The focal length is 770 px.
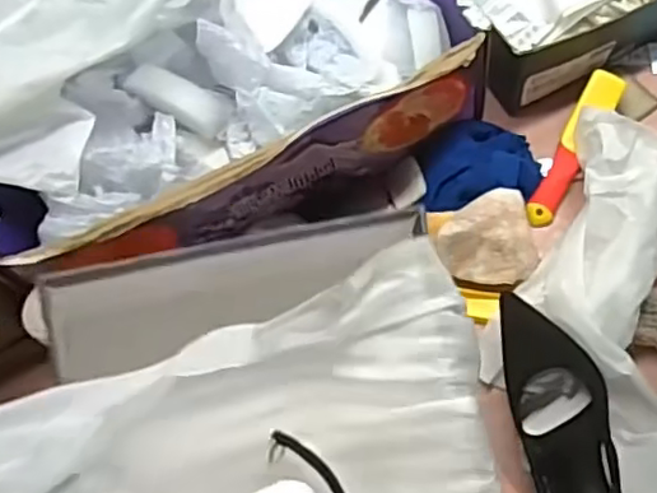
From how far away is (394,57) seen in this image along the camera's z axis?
67.2 cm

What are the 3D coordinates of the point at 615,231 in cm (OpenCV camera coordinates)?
(23.2, -1.1, 59.3)

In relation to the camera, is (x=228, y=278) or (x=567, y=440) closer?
(x=228, y=278)

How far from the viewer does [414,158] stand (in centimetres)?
69.0

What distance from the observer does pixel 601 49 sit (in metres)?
0.676

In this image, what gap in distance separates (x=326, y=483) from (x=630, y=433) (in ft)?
0.984

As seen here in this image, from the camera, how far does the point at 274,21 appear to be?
2.235ft

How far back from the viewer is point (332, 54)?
695 mm

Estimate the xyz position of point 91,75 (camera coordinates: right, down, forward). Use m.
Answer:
(-0.192, -0.142, 0.663)

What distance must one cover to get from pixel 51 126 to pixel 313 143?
0.620 feet

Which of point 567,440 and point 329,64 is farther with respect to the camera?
point 329,64

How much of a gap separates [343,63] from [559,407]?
0.352 meters

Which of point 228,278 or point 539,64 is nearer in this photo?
point 228,278

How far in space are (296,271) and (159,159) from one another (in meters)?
0.195

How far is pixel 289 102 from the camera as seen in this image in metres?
0.610

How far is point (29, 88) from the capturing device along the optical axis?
0.575m

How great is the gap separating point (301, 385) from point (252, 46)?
0.317 m

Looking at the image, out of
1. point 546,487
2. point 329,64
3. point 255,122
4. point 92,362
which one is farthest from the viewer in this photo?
point 329,64

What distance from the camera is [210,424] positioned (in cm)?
36.8

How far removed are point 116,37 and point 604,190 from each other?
388mm

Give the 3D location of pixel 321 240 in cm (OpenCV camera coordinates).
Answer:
(-0.3, -0.4, 40.7)

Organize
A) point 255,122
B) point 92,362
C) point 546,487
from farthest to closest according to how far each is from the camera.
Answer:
point 255,122
point 546,487
point 92,362

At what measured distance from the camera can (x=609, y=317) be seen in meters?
0.577
